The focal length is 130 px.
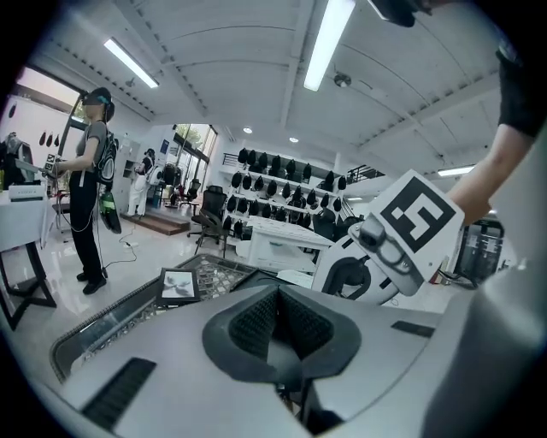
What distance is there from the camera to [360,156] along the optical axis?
261.4cm

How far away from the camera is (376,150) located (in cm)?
236.2

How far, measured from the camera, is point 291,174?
2.215 meters

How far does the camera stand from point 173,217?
2.617 metres

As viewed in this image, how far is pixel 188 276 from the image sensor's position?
1.111 ft

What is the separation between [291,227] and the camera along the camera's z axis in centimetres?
117.6

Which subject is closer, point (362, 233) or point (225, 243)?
point (362, 233)

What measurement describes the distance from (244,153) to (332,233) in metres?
1.874

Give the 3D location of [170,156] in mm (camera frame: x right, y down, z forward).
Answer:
(-3680, -2236, 3519)

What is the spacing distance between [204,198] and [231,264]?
8.127 feet

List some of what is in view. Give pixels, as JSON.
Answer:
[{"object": "person", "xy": [91, 198]}]

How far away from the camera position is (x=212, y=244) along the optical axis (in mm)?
2270

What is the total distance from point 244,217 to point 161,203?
357.8 cm

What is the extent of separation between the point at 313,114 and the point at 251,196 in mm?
1982

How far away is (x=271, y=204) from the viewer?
2.152 m

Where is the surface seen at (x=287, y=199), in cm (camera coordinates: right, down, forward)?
(21.1, -37.2, 226.2)

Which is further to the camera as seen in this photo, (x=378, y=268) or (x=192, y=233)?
(x=192, y=233)

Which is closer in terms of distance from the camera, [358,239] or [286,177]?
[358,239]
